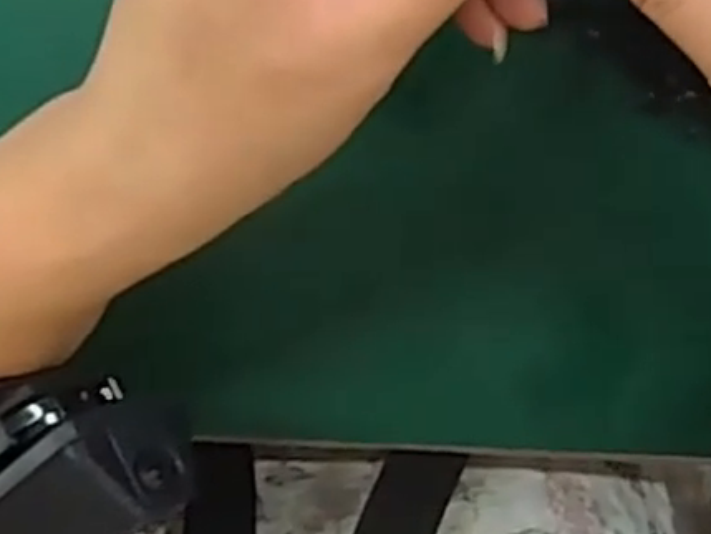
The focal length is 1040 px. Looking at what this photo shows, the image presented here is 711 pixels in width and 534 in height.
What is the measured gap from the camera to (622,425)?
0.330 metres

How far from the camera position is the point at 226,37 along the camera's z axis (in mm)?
201

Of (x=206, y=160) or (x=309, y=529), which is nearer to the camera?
(x=206, y=160)

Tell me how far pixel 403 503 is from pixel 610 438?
0.068 meters

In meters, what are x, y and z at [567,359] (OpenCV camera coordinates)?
(0.069, 0.030, 0.334)

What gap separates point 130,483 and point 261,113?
0.309 ft

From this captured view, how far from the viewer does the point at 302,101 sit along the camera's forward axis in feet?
0.695

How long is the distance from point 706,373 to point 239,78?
0.609 ft

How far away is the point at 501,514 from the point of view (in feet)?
1.227

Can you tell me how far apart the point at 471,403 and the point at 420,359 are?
2.2 cm

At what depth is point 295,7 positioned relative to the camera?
0.205 m

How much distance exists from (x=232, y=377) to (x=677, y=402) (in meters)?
0.136

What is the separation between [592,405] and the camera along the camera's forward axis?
33.3cm

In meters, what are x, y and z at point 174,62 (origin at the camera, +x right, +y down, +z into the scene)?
(-0.032, -0.038, 0.203)

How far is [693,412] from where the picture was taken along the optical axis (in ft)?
1.050

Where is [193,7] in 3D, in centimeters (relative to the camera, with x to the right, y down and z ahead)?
(-2.9, -4.8, 19.7)

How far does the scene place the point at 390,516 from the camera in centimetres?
34.0

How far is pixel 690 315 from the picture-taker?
317 mm

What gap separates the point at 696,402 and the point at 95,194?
193 mm
